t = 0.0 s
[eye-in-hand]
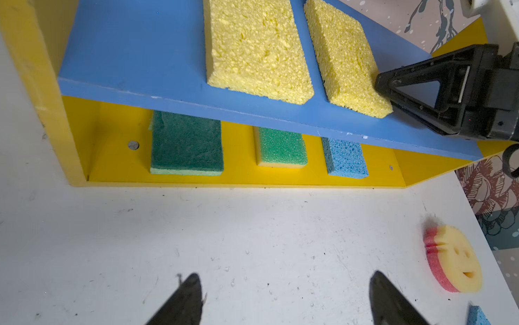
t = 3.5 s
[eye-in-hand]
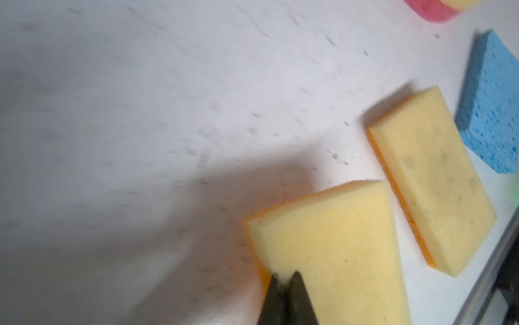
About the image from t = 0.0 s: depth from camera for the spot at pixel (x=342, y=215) 0.354 metres
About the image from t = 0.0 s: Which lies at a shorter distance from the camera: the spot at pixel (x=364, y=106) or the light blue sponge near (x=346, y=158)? the spot at pixel (x=364, y=106)
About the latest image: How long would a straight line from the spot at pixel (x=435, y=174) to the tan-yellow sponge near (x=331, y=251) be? 0.119 metres
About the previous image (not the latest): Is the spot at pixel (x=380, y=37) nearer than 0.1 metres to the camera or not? nope
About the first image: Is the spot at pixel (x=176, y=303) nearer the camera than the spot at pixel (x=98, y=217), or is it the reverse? the spot at pixel (x=176, y=303)
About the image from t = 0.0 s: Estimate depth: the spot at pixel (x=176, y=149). 0.246 metres
